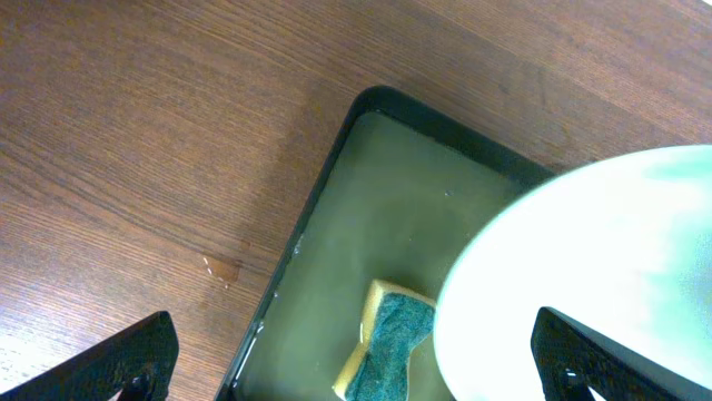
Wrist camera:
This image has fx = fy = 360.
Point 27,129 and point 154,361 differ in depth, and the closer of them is point 154,361.
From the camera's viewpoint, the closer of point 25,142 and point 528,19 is point 25,142.
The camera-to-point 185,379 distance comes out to 27cm.
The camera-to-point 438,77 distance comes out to 32cm.
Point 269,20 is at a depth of 30cm.
